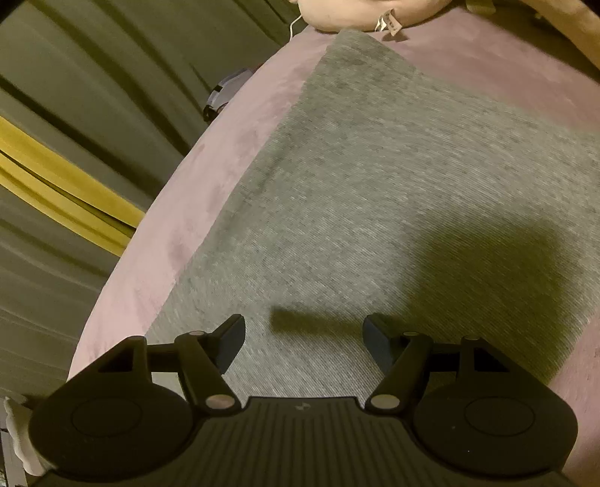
[request] Which is nearer to the camera, would you say: pixel (196, 383) or pixel (386, 178)?
[reply] That's pixel (196, 383).
[request] whats closer to the camera the pants at (375, 180) or pixel (153, 221)
[reply] The pants at (375, 180) is the nearer one.
[request] From the camera's point of view, is pixel (250, 149) or pixel (110, 187) farther away?
[reply] My answer is pixel (110, 187).
[request] does pixel (142, 416) exceed 90 mm in distance from the camera
Reply YES or NO.
[reply] NO
[request] I'd like the distance from the camera to pixel (345, 41). Use millimeters.
[reply] Pixel (345, 41) sits about 160 mm away.
